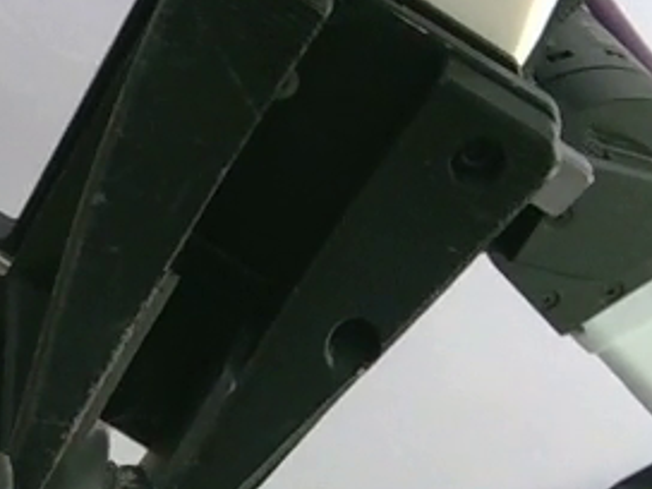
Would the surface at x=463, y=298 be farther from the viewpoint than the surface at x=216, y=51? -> yes
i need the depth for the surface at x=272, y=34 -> 0.159 m
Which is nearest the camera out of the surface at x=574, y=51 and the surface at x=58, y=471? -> the surface at x=58, y=471
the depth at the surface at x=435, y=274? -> 0.168 m
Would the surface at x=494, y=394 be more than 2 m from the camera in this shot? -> no
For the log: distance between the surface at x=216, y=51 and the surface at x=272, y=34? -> 0.008 m
